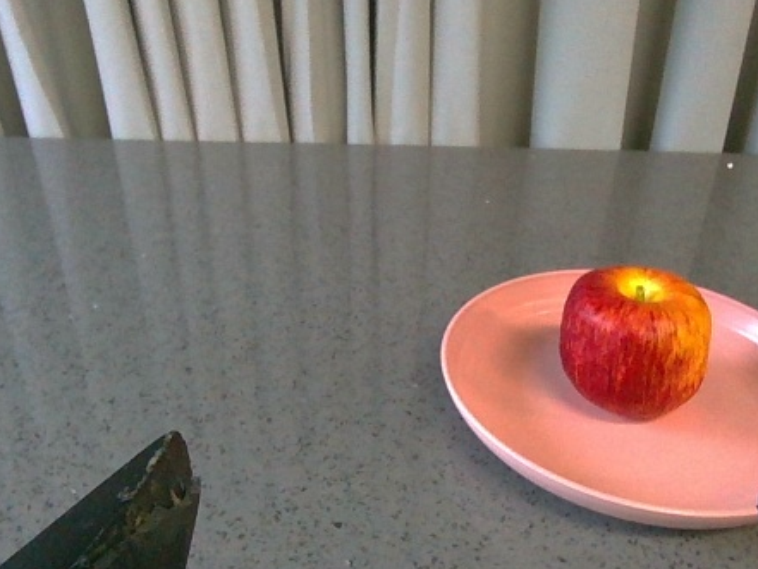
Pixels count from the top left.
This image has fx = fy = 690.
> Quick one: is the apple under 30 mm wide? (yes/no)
no
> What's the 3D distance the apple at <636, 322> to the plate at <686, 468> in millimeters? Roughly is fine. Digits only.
71
